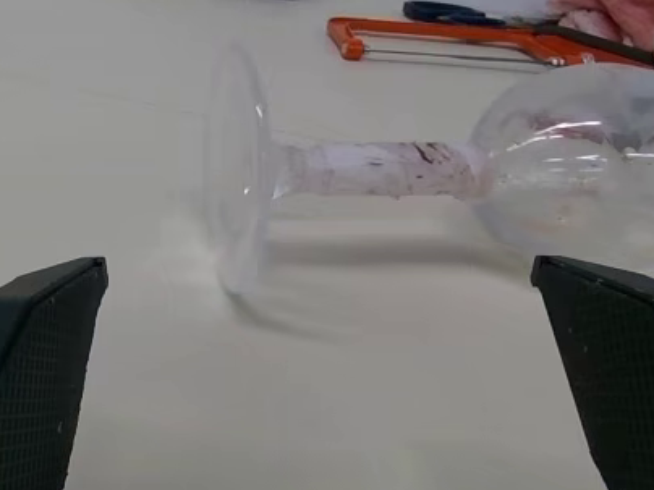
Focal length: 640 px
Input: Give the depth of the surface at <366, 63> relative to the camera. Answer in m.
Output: about 0.421 m
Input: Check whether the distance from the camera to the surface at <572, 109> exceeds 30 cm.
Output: no
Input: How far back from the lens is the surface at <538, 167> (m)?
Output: about 0.216 m
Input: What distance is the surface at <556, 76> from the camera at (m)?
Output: about 0.220 m
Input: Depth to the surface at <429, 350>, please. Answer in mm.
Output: about 180 mm
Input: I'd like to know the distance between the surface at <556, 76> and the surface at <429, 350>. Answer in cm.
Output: about 10.6 cm
